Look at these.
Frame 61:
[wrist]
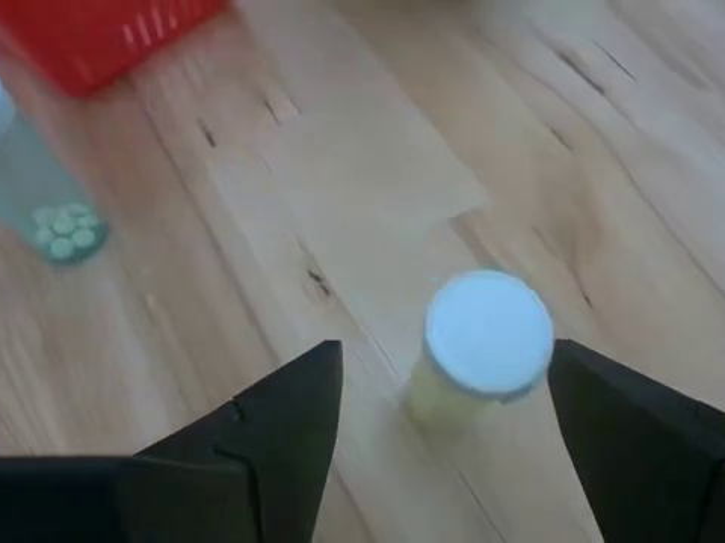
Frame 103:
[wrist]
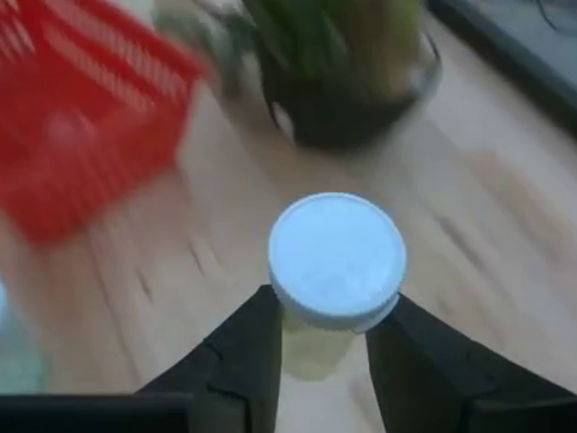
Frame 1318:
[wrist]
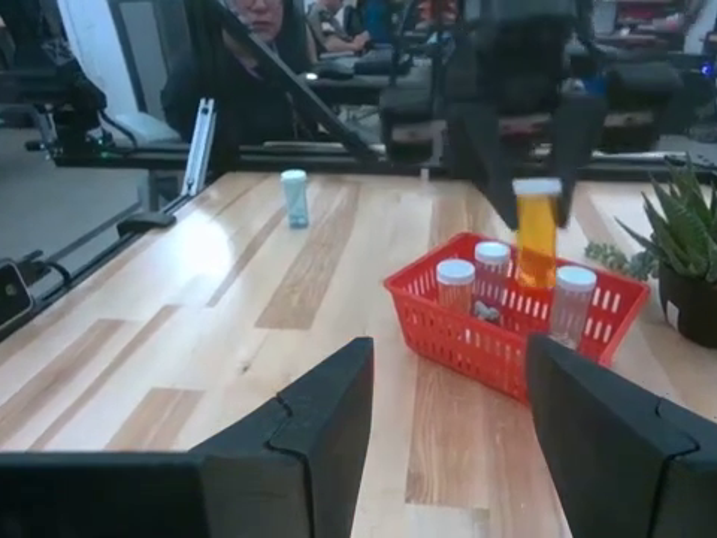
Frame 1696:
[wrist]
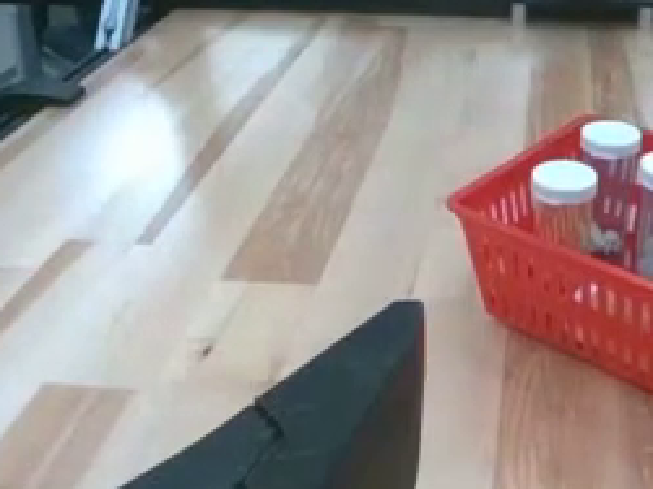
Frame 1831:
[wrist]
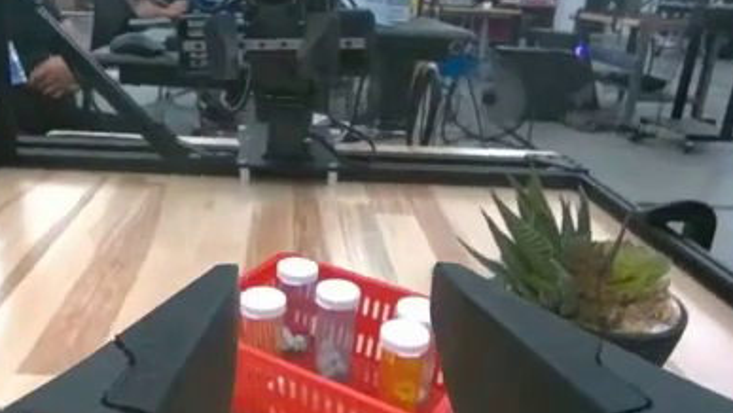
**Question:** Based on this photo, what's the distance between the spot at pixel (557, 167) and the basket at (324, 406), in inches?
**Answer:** 23.6

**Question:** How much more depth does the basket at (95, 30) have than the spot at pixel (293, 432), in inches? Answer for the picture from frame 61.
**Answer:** 4.3

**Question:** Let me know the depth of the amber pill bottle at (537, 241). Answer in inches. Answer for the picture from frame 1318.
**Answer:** 10.8

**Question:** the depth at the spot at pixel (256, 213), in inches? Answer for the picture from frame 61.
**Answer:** 7.2

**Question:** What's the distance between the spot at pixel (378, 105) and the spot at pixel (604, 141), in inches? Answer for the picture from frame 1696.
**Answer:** 9.1

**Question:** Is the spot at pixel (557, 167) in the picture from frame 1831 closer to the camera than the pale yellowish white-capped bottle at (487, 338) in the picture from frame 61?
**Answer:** no

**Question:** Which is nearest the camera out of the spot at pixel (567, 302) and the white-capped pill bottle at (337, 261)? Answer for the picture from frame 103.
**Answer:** white-capped pill bottle at (337, 261)

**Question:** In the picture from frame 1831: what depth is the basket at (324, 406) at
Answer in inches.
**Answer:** 12.4

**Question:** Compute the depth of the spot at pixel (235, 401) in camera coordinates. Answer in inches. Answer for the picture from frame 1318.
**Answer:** 12.7

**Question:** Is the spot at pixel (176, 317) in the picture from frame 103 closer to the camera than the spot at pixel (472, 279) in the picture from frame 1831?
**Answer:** no

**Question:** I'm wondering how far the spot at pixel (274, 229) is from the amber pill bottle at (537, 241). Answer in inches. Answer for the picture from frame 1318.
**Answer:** 14.0

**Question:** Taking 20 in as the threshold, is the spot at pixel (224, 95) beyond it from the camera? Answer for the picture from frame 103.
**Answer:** no

